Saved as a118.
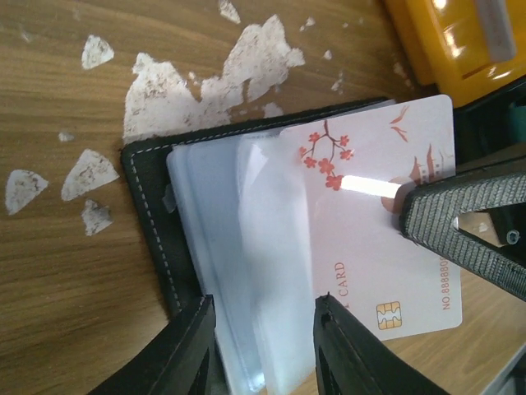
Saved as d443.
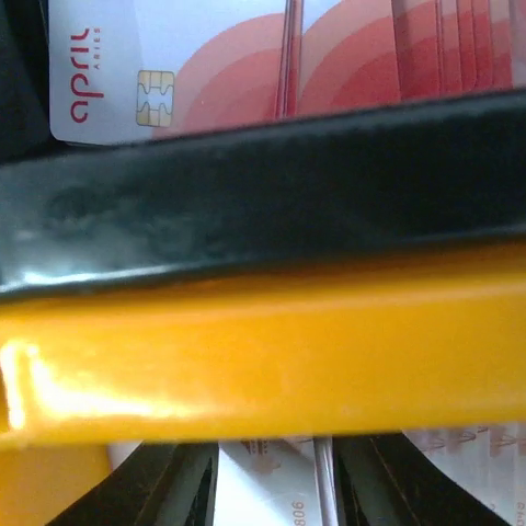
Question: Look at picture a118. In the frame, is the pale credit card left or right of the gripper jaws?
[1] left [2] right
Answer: 2

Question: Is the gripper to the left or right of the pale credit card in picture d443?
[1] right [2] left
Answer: 1

